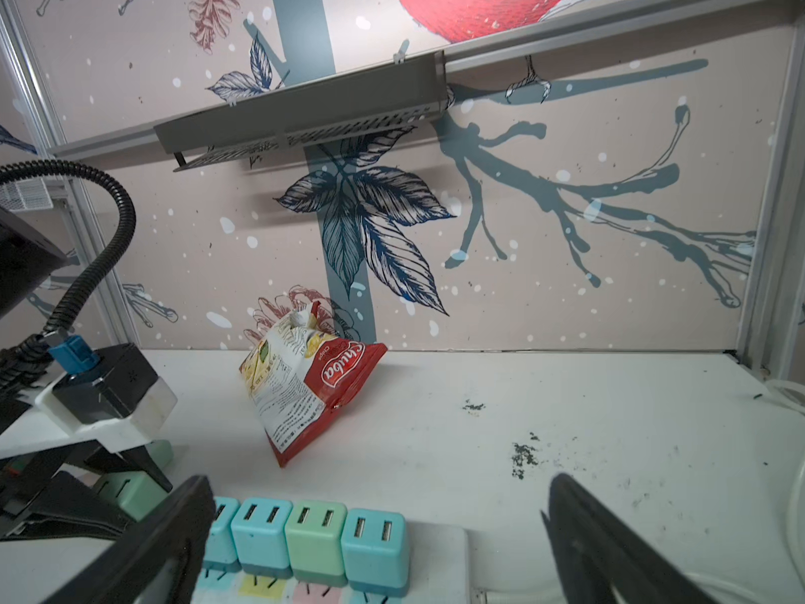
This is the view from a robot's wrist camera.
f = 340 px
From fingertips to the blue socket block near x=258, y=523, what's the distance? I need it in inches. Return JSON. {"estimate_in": 7.6}
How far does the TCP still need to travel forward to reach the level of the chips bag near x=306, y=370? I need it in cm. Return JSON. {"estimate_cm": 31.1}
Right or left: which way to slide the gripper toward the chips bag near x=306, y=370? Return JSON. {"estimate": "left"}
